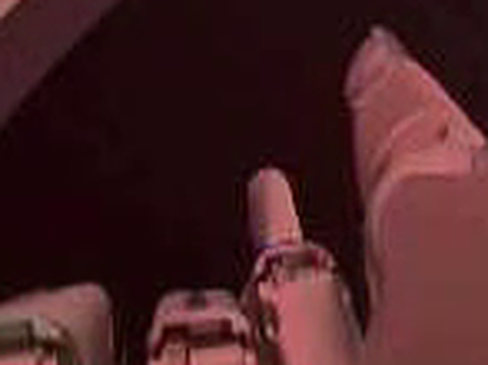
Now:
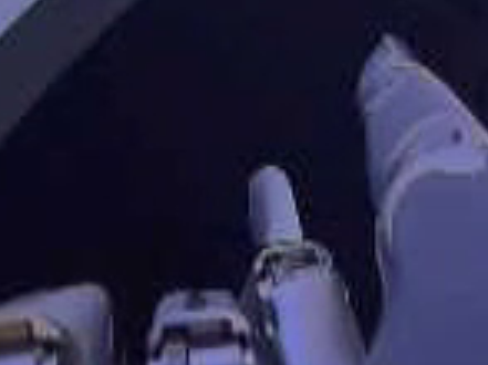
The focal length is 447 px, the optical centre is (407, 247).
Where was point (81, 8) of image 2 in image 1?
[60, 11]
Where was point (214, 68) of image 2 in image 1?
[196, 69]
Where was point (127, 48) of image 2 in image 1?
[108, 50]
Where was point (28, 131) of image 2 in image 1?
[8, 136]
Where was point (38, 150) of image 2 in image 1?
[18, 156]
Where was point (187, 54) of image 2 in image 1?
[169, 56]
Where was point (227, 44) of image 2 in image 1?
[209, 45]
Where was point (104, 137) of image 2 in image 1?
[85, 141]
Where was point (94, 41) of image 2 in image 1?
[75, 44]
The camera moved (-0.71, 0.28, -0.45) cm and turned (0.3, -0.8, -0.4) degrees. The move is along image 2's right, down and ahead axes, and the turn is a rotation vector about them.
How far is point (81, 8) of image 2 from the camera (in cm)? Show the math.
Match in image 1: (60, 11)
Lens distortion: too large to triangulate
Estimated depth ≈ 22.2 cm
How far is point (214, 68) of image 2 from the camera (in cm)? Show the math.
Match in image 1: (196, 69)
Lens distortion: too large to triangulate
Estimated depth ≈ 33.0 cm
